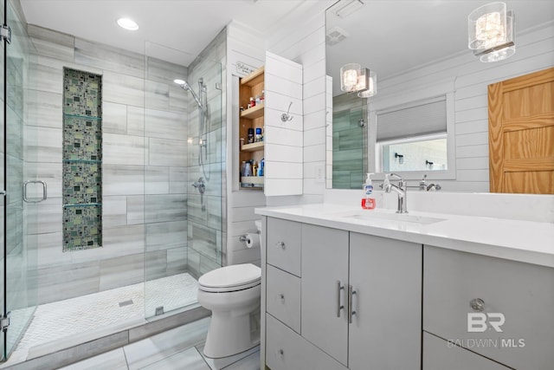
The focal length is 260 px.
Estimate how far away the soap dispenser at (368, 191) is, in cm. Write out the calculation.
Edge pixels: (368, 173), (368, 209)
Real size ~ 21.5 cm
Size in the image = 209 - 173 = 36 px
Depth = focal length * real size / size in the image = 260 * 21.5 / 36 = 155.3 cm
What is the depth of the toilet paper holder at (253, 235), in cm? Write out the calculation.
Edge pixels: (238, 238), (259, 235)
Real size ~ 17.7 cm
Size in the image = sqrt((259 - 238)**2 + (238 - 235)**2) = 21 px
Depth = focal length * real size / size in the image = 260 * 17.7 / 21 = 219.1 cm
